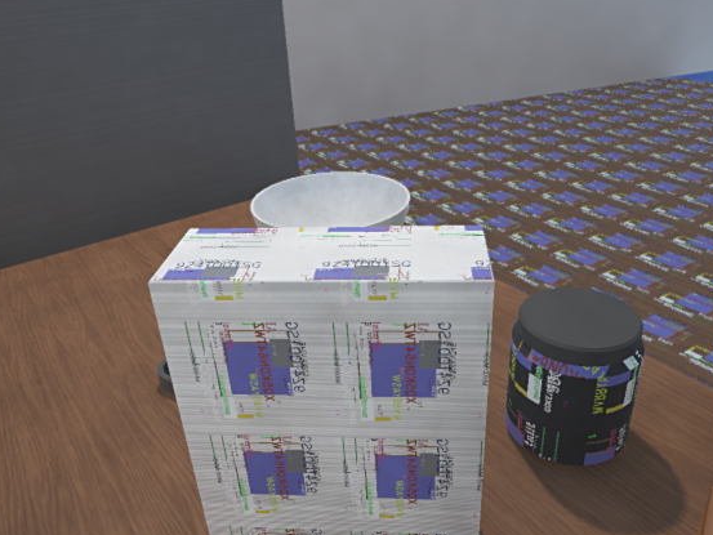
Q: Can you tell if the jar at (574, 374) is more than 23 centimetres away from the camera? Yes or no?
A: Yes
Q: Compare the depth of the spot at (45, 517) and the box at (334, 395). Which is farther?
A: The spot at (45, 517), it's more distant.
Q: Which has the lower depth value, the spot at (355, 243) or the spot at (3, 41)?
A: Closer: the spot at (355, 243)
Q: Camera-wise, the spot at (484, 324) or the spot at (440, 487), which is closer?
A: The spot at (484, 324) is closer.
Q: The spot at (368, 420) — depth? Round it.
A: About 31 centimetres.
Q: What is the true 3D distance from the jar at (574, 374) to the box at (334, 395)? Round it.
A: I get 18 centimetres.
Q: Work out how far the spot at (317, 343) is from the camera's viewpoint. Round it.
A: Its depth is about 29 centimetres.
